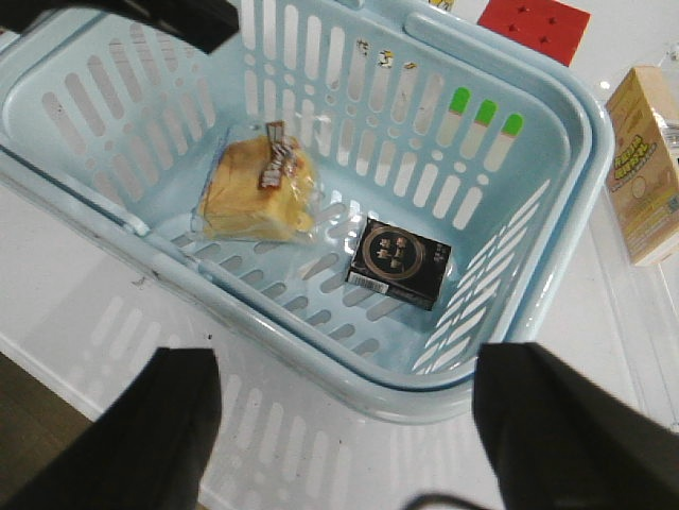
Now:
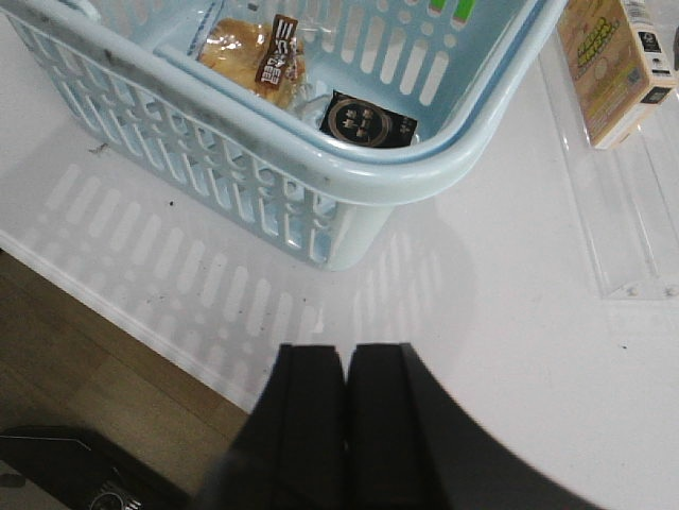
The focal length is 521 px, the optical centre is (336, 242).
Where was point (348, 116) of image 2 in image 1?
[382, 245]
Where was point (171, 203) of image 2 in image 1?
[210, 336]
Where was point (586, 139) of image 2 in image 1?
[625, 255]
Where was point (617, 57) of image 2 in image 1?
[656, 181]
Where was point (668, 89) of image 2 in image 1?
out of view
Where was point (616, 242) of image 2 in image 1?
[661, 370]
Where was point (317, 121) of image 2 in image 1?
[350, 249]
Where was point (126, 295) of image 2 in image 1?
hidden
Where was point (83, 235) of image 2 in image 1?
[124, 372]
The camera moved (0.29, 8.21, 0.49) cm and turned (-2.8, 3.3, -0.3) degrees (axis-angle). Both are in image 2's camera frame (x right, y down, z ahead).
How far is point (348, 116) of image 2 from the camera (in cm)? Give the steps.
Match in image 1: (382, 245)
Lens distortion: small
Without the rotation = (382, 245) rotated by (2.8, -3.3, 0.3) degrees = (352, 220)
Parallax in y = 220 - 116 = 104 px
Pixels from centre = 220 - 242 = -22 px
Depth = (focal length * move down - pixels from centre * move ahead) / parallax = (521 * 8.21 - (-22) * 0.49) / 104 = (4277.41 - (-10.78)) / 104 = 4288.19 / 104 = 41.2 cm
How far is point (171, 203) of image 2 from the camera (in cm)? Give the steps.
Match in image 1: (210, 336)
Lens distortion: small
Without the rotation = (210, 336) rotated by (2.8, -3.3, 0.3) degrees = (178, 310)
Parallax in y = 310 - 203 = 107 px
Pixels from centre = 310 - 242 = 68 px
Depth = (focal length * move down - pixels from centre * move ahead) / parallax = (521 * 8.21 - 68 * 0.49) / 107 = (4277.41 - 33.32) / 107 = 4244.09 / 107 = 39.7 cm
